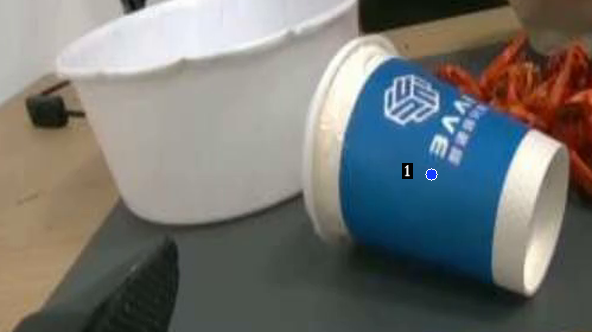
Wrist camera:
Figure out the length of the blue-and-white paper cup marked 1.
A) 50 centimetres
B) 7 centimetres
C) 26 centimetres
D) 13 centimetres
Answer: D
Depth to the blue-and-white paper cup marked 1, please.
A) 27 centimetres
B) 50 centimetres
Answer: A
